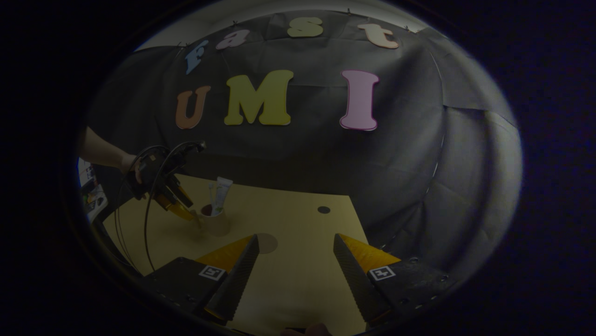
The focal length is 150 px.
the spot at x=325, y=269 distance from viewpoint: 31 cm
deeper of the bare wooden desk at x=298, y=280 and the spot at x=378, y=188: the spot at x=378, y=188
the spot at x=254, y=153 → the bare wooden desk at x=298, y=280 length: 60 cm
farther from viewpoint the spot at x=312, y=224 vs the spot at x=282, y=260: the spot at x=312, y=224
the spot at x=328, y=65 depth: 48 cm
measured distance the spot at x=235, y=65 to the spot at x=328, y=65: 47 cm
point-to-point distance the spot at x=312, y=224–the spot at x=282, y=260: 19 cm
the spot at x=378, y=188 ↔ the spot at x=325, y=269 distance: 48 cm
